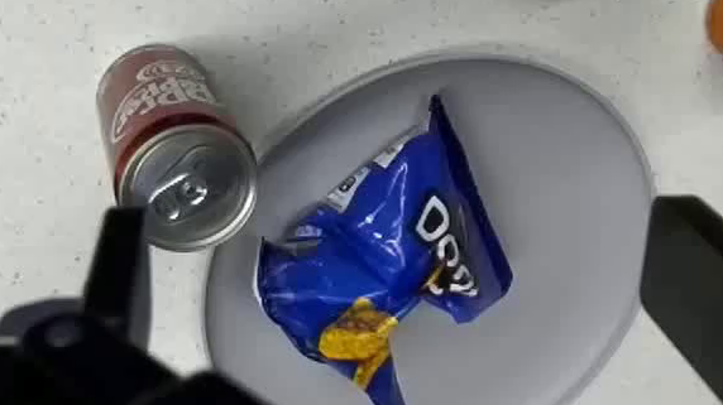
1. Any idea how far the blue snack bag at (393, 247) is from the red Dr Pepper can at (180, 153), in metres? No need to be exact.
roughly 0.15 m
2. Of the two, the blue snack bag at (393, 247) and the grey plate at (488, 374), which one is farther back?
The grey plate, by depth.
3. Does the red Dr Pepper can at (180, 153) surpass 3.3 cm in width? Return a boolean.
True
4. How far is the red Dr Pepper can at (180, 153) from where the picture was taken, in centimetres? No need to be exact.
Maybe 35 cm.
